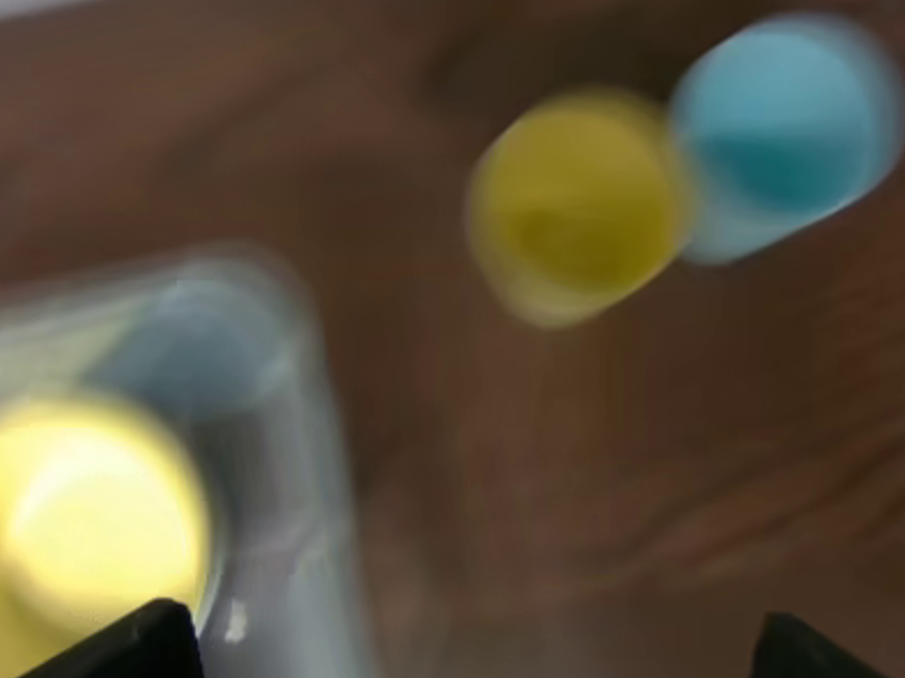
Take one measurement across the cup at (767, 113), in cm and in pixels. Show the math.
True size ≈ 7.5 cm
Edges: (730, 39), (819, 216)
Size in the image = √((819 - 730)² + (216 - 39)²) = 198 px
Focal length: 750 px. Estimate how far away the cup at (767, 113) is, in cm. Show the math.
Depth = focal length × true size / size in the image = 750 × 7.5 / 198 = 28.4 cm
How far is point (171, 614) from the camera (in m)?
0.090
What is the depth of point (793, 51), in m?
0.281
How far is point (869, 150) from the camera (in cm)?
27.3
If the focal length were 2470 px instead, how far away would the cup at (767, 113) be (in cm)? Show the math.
Depth = focal length × true size / size in the image = 2470 × 7.5 / 198 = 93.6 cm
